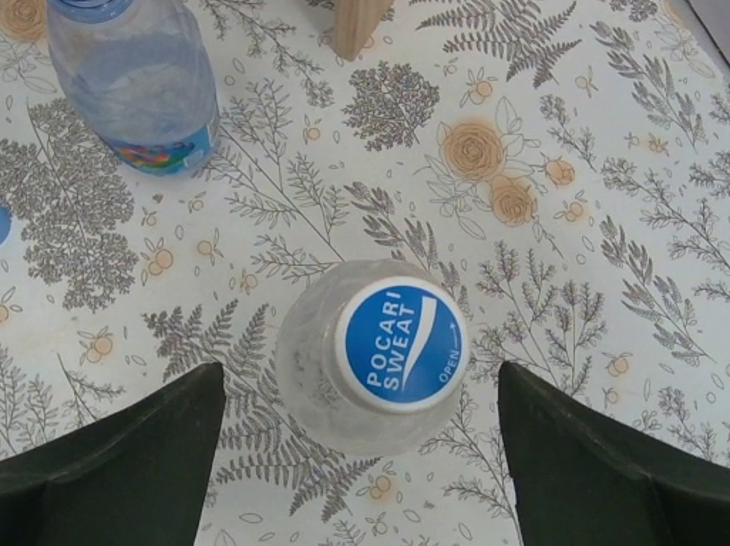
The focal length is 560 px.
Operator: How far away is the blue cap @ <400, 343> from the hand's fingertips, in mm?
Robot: 37 millimeters
